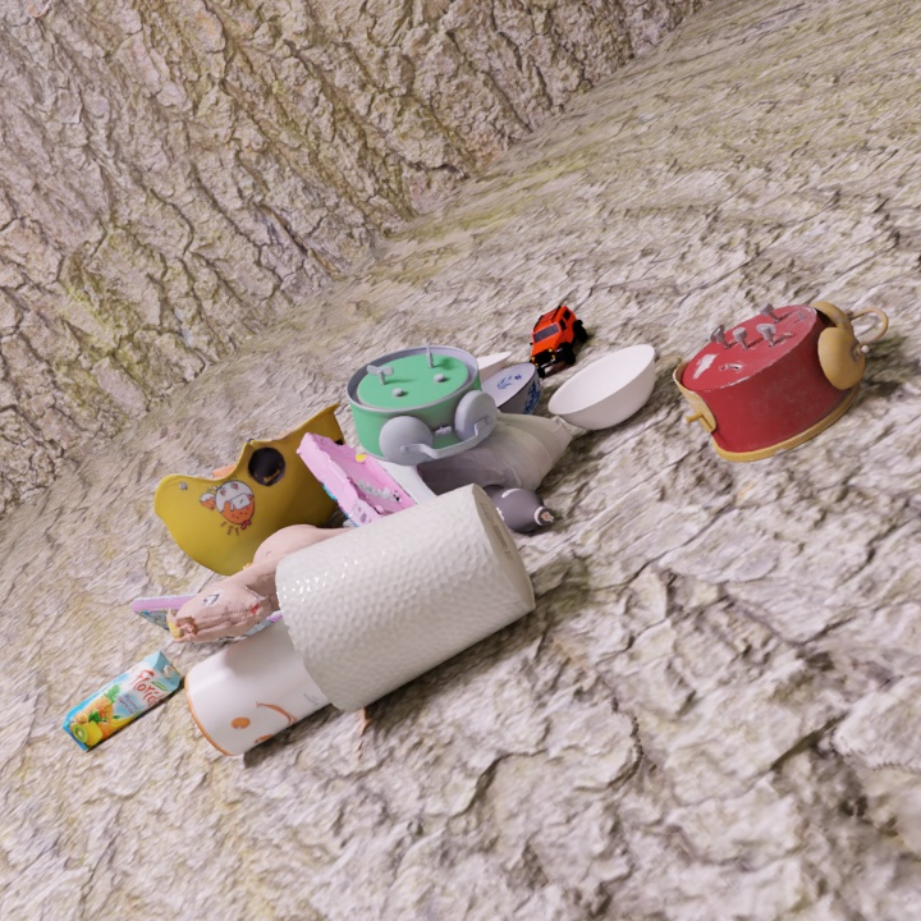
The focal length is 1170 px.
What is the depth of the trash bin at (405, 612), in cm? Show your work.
Edge pixels: (292, 644), (518, 551)
True span ≈ 18.6 cm
Apparent span = √((518 − 292)² + (644 − 551)²) = 244 px
Distance from the camera = focal length × true span ÷ apparent span = 1170 × 18.6 ÷ 244 = 89.2 cm
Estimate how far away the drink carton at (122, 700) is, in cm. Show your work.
Edge pixels: (70, 736), (174, 666)
True span ≈ 12.9 cm
Apparent span = √((174 − 70)² + (736 − 666)²) = 125 px
Distance from the camera = focal length × true span ÷ apparent span = 1170 × 12.9 ÷ 125 = 120.7 cm
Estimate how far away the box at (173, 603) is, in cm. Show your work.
Edge pixels: (131, 610), (280, 614)
True span ≈ 15.5 cm
Apparent span = √((280 − 131)² + (614 − 610)²) = 149 px
Distance from the camera = focal length × true span ÷ apparent span = 1170 × 15.5 ÷ 149 = 121.7 cm
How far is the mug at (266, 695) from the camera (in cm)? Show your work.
Edge pixels: (195, 723), (302, 661)
True span ≈ 10.2 cm
Apparent span = √((302 − 195)² + (723 − 661)²) = 124 px
Distance from the camera = focal length × true span ÷ apparent span = 1170 × 10.2 ÷ 124 = 96.2 cm
